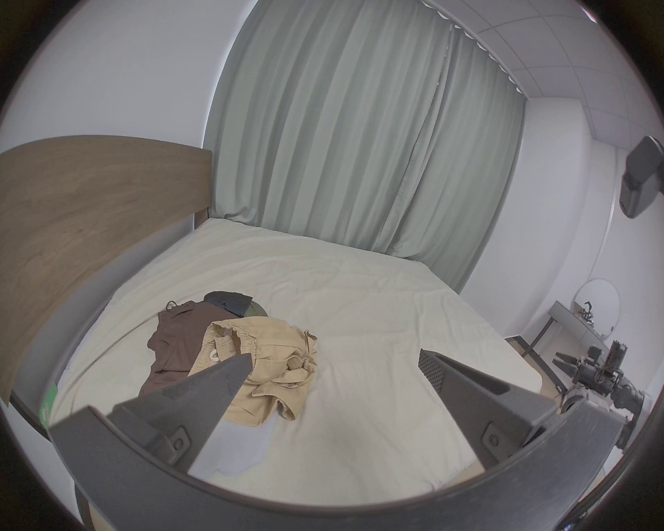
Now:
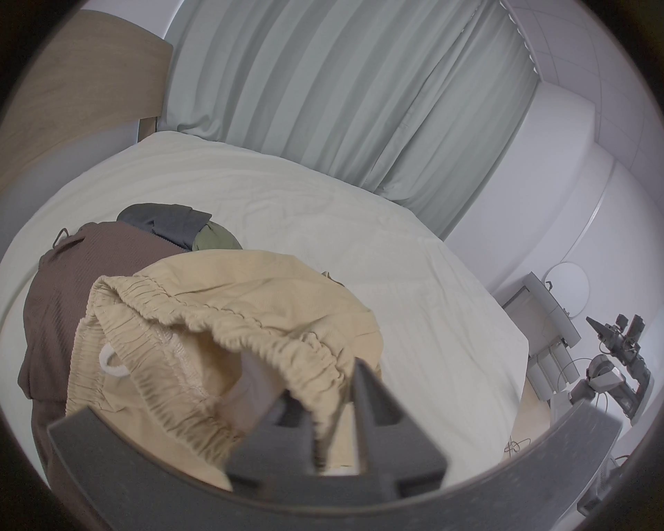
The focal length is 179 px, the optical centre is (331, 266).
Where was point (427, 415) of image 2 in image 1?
[360, 419]
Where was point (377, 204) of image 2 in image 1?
[383, 267]
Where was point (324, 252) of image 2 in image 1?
[317, 316]
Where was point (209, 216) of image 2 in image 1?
[251, 298]
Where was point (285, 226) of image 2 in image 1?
[295, 300]
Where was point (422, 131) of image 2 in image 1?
[419, 193]
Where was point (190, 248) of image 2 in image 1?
[242, 317]
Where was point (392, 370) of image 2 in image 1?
[342, 387]
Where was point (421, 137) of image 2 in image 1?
[420, 198]
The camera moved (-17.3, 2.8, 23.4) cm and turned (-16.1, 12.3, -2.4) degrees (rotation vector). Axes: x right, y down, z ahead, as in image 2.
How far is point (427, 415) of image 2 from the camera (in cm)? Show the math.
In image 1: (360, 419)
Lens distortion: too large to triangulate
Depth by eye ≈ 20.1 cm
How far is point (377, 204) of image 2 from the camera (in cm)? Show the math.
In image 1: (383, 267)
Lens distortion: small
Corrected for the turn = (383, 267) rotated by (16.1, -12.3, 2.4) degrees = (345, 218)
Disparity in x = 345 − 377 = -32 px
Pixels from centre = 345 − 331 = 14 px
Depth = (focal length × move right − pixels from centre × move ahead) / disparity = (179 × (-17.3) − 14 × 23.4) / (-32) = (-3096.7 − 327.6) / (-32) = -3424.3 / (-32) = 107.0 cm
